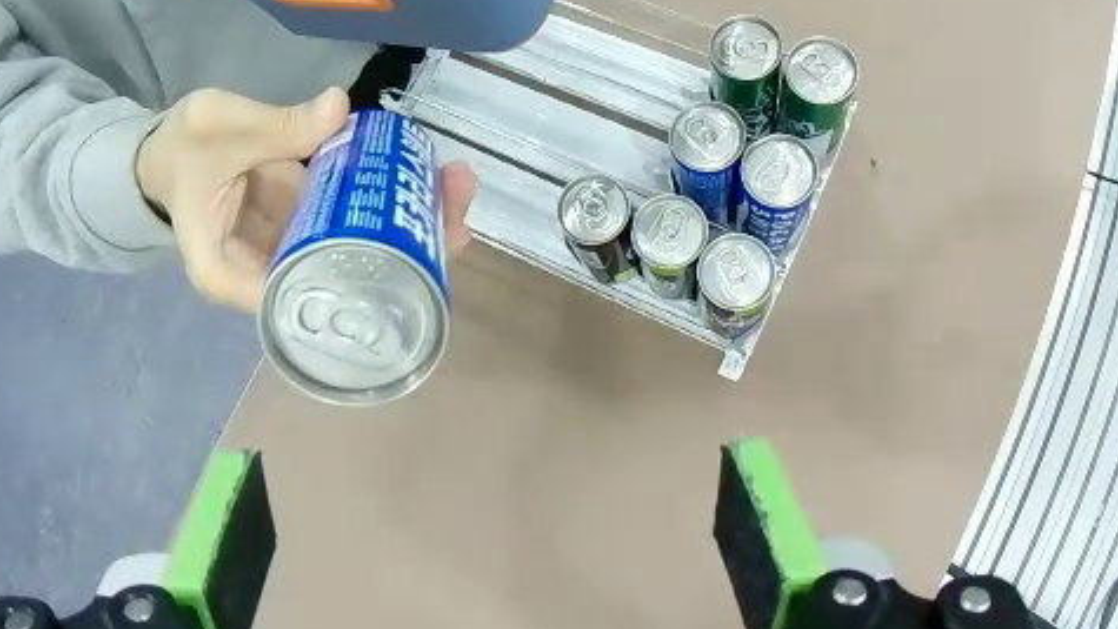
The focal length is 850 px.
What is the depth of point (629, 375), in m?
0.654
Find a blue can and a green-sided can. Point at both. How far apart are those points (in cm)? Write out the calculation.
Blue can: at (709, 133), depth ≈ 55.5 cm
Green-sided can: at (817, 90), depth ≈ 54.5 cm
Gap across the image ≈ 8.1 cm
Depth gap = 55.5 - 54.5 = 1.0 cm
Total distance = √(gap across the image² + depth gap²) = √(8.1² + 1.0²) = 8.2 cm
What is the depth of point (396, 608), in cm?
63.5
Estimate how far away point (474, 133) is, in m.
0.749
